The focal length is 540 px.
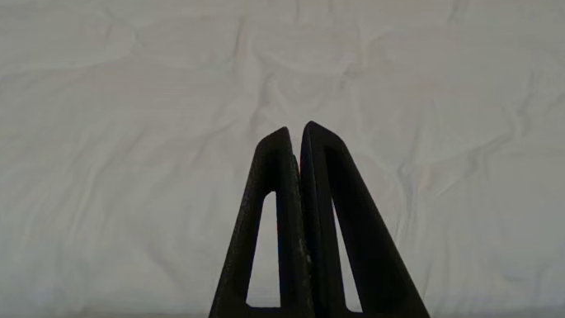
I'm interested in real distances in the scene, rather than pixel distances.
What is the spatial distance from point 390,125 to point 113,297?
1.099 feet

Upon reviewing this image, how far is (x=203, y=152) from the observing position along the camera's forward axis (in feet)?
1.713

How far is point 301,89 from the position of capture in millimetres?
621

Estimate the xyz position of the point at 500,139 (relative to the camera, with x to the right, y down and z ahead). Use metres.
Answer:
(0.232, -0.021, 0.586)

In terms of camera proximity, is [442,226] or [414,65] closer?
[442,226]

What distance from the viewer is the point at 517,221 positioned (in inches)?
19.75

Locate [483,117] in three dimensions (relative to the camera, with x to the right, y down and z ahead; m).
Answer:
(0.224, -0.046, 0.613)

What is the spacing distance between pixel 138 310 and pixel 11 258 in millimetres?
114

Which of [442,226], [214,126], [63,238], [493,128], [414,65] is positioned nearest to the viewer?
[63,238]

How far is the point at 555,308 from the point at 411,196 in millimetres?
152

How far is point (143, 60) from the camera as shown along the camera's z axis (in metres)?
0.640

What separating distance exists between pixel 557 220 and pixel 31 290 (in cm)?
46.8

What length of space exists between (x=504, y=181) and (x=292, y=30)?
0.346 meters

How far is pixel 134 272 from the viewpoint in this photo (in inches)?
16.83

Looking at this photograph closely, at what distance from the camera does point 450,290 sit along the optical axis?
1.489 ft

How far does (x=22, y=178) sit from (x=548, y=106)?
0.579 metres

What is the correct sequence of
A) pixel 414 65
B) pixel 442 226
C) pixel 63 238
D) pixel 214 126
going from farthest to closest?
1. pixel 414 65
2. pixel 214 126
3. pixel 442 226
4. pixel 63 238

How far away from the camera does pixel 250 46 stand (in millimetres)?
687

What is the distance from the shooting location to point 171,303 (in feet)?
1.388

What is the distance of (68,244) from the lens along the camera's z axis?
1.425 ft

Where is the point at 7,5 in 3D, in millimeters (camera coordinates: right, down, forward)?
(-383, -214, 717)

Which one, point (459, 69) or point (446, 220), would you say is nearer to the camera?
point (446, 220)

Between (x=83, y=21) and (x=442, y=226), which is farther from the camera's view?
(x=83, y=21)
